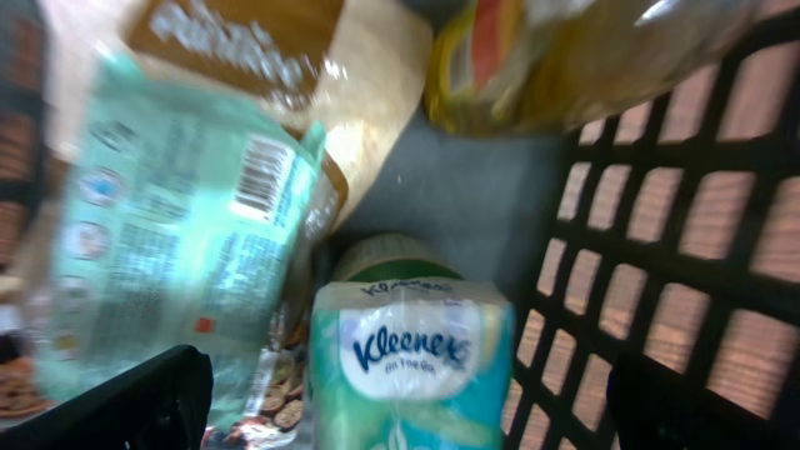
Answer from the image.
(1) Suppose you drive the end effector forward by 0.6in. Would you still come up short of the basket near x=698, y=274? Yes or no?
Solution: yes
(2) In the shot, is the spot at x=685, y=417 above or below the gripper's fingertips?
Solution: below
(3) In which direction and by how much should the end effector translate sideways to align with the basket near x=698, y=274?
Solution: right 4in
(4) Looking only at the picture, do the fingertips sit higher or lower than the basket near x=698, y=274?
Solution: lower
